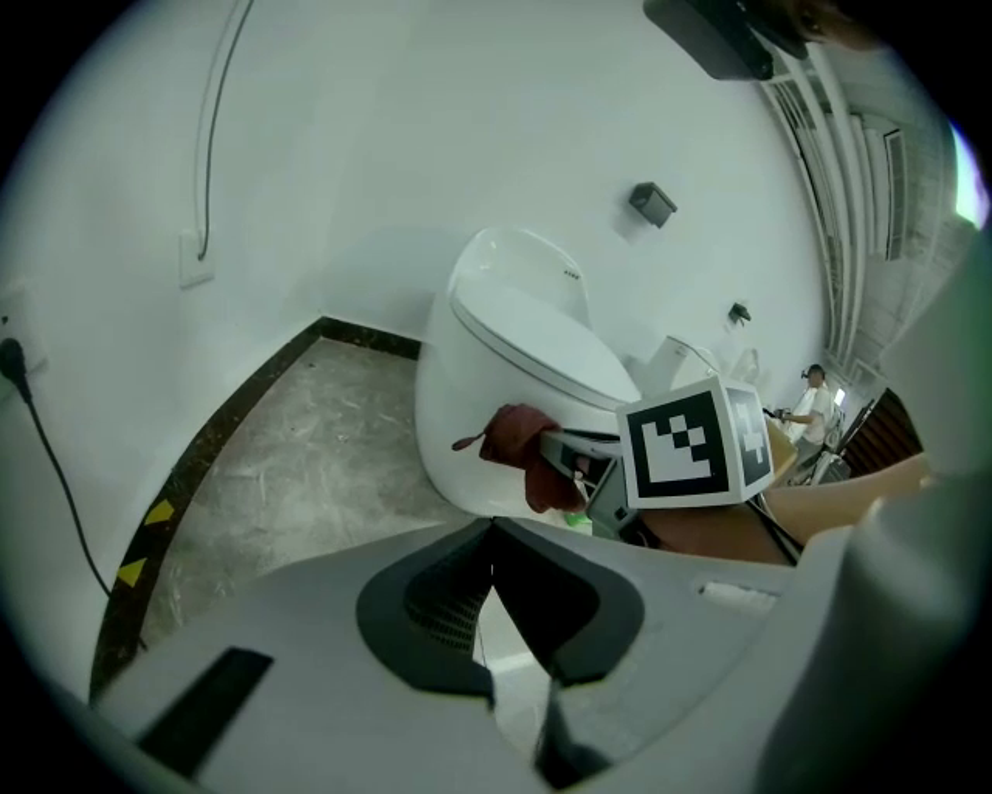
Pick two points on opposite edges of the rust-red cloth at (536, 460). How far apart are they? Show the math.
Real span ≈ 12.6 cm
Opposite edges: (488, 424), (579, 492)
Span in pixels = sqrt((579 - 488)^2 + (492 - 424)^2) = 114 px
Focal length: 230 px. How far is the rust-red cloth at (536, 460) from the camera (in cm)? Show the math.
Distance from the camera = focal length * real span / span in pixels = 230 * 12.6 / 114 = 25.4 cm
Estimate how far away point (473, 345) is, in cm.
29.9
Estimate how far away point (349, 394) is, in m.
0.68
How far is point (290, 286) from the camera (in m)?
0.54
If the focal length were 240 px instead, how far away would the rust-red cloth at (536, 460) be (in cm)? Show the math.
Distance from the camera = focal length * real span / span in pixels = 240 * 12.6 / 114 = 26.5 cm
